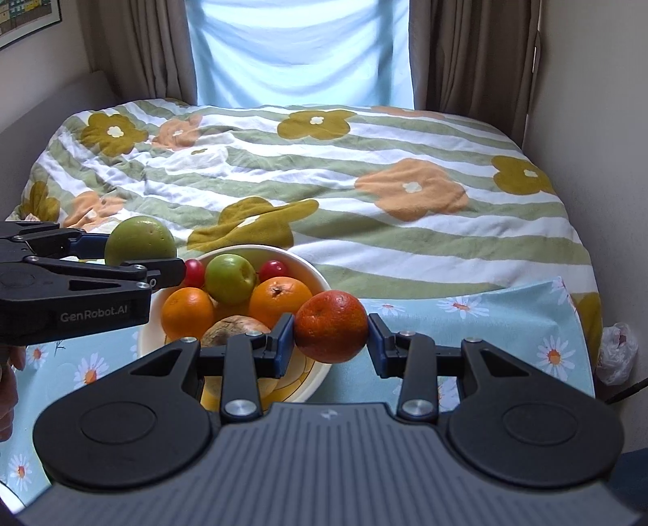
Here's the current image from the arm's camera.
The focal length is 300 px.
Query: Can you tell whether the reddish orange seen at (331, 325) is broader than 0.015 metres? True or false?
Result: true
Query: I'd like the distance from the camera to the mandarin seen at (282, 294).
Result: 26.1 centimetres
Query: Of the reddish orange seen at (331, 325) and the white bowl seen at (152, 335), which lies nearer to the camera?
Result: the reddish orange
